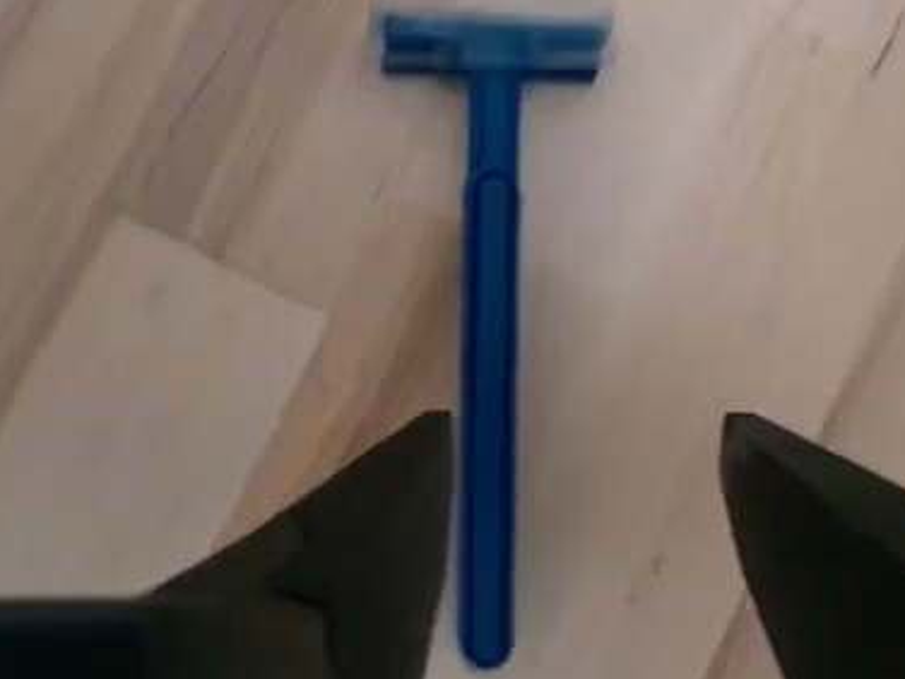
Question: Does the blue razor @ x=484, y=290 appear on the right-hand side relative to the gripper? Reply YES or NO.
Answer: NO

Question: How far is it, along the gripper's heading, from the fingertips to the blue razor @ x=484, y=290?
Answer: Around 1.1 in forward.

